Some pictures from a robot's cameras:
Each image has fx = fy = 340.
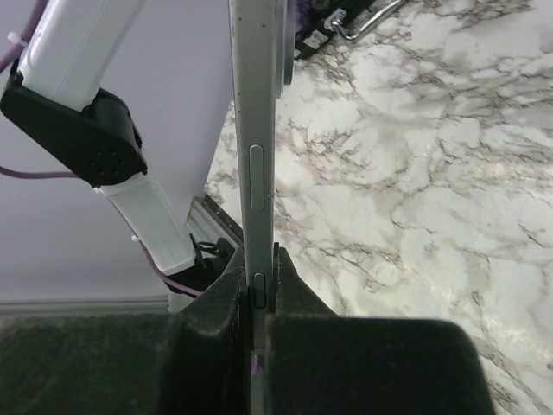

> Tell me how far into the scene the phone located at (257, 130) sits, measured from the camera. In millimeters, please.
around 76 millimeters
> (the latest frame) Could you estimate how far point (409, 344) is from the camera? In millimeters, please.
around 33 millimeters
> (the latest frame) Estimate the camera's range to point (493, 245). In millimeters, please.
around 298 millimeters
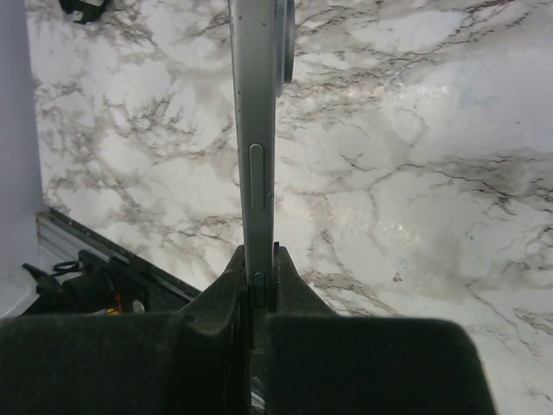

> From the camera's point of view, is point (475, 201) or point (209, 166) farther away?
point (209, 166)
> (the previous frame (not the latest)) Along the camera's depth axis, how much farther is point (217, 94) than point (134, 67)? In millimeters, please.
around 103 millimeters
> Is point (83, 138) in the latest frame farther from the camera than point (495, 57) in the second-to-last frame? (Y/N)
Y
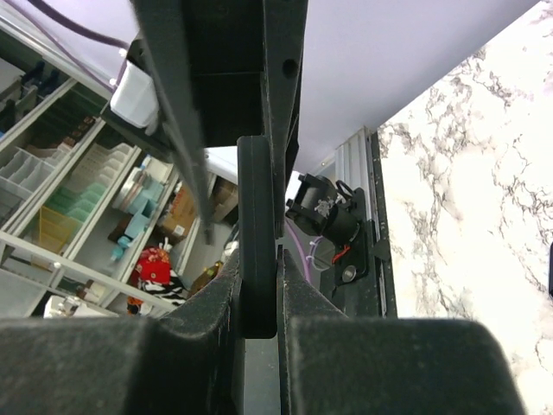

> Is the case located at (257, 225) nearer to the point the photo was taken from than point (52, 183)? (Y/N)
Y
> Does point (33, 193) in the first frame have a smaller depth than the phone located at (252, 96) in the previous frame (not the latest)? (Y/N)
N
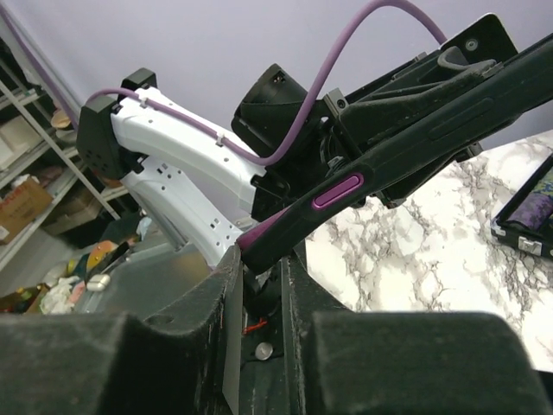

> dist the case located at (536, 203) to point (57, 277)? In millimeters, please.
around 2675 millimeters
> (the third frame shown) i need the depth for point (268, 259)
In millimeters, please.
around 109 millimeters
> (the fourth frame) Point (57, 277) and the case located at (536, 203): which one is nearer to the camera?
the case located at (536, 203)
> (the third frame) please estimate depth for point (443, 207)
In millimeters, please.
around 485 millimeters
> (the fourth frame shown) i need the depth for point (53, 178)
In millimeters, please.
around 2455 millimeters
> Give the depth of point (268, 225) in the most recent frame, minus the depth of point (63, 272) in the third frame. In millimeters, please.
-1826 millimeters
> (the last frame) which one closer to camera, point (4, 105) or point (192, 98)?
point (192, 98)
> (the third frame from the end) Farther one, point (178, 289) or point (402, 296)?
point (178, 289)
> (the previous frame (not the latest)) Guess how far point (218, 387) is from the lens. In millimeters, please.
around 58 millimeters
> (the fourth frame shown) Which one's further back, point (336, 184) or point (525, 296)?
point (525, 296)
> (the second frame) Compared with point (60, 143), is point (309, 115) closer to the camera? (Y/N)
Y
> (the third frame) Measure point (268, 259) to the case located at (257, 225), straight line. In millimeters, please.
around 12 millimeters
